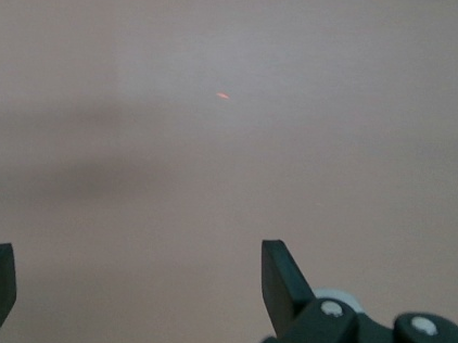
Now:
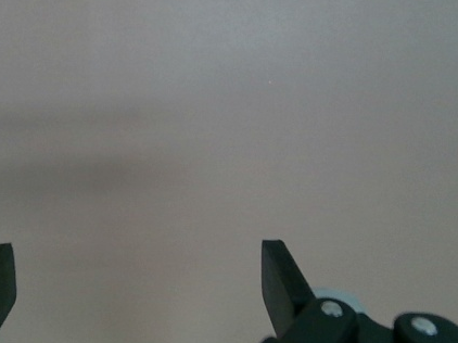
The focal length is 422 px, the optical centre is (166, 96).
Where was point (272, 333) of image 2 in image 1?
on the gripper
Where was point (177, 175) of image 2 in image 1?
[220, 310]
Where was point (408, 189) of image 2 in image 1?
out of view
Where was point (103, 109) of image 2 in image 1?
[137, 238]
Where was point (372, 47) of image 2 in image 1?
[432, 164]
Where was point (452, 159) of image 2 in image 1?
out of view
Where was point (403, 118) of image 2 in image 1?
out of view
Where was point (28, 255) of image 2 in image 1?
out of view
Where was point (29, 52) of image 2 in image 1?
[54, 177]
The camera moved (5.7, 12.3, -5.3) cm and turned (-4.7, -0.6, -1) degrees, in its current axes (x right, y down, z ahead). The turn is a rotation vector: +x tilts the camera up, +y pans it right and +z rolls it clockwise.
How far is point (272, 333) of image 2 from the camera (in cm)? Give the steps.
In image 1: it moves with the camera, so can't triangulate
Estimated depth ≈ 65.7 cm
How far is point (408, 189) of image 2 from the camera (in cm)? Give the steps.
In image 1: out of view, so can't triangulate
Estimated depth ≈ 63.1 cm
